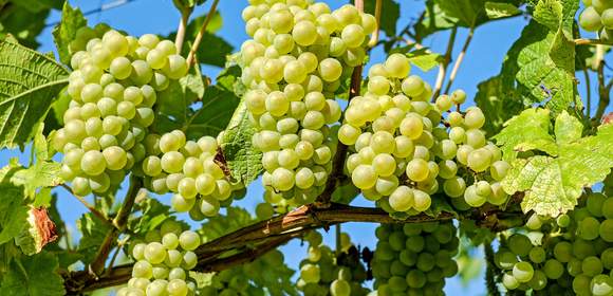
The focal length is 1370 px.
### Now find how far the vine stem at [282, 234] is from the bunch of green grapes at [111, 104]. Roughly is fine.
About 15cm.

### Quick one: depth of the bunch of green grapes at [111, 104]? Roughly is fine.
About 94cm.

### So is point [447, 2] further from the camera than 240cm, would you say? True or false?
False.

### Give the depth of the green grape leaf at [241, 147] relative to the camera. Roughly is fine.
About 93cm.

### At what distance from the camera does the vine stem at [282, 234] appear? Roughly is fine.
About 98cm.

